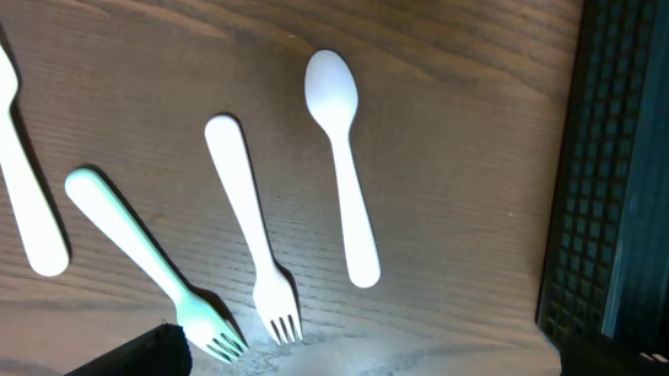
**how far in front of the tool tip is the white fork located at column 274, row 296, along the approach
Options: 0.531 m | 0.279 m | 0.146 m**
0.146 m

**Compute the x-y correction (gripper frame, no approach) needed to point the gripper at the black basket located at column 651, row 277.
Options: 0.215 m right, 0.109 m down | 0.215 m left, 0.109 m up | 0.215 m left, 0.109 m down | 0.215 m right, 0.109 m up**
0.215 m right, 0.109 m down

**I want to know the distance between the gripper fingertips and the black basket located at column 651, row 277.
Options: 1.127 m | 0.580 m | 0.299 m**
0.299 m

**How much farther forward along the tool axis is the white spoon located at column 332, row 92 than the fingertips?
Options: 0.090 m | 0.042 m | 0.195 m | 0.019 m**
0.195 m

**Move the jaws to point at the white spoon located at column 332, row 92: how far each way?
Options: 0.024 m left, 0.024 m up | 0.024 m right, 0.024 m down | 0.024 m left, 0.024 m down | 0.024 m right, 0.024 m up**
0.024 m left, 0.024 m up

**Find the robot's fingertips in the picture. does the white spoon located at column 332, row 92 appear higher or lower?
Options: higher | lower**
higher

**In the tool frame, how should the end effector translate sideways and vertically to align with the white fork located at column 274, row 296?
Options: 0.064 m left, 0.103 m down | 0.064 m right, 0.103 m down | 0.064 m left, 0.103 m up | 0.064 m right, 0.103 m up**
0.064 m left, 0.103 m down

